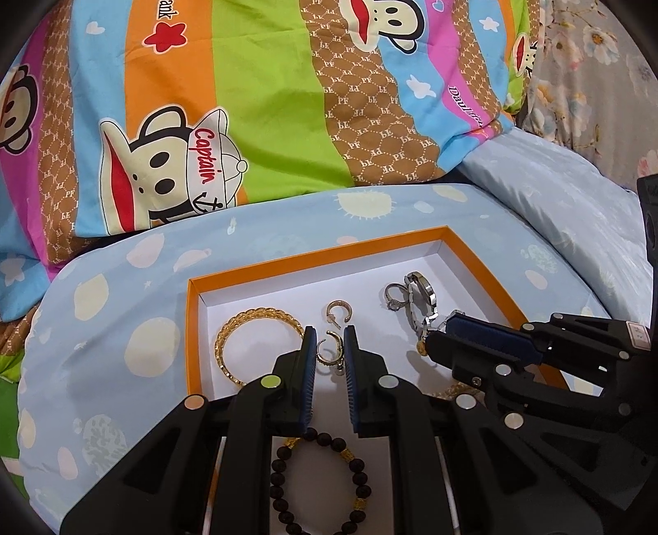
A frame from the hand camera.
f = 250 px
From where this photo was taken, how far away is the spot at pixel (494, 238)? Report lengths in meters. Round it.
0.24
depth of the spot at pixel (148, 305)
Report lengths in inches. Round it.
6
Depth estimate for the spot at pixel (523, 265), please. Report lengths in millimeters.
214
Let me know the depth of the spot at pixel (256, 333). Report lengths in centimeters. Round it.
16
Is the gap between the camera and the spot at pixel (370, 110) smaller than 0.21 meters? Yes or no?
no
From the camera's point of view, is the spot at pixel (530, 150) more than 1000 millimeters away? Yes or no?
no
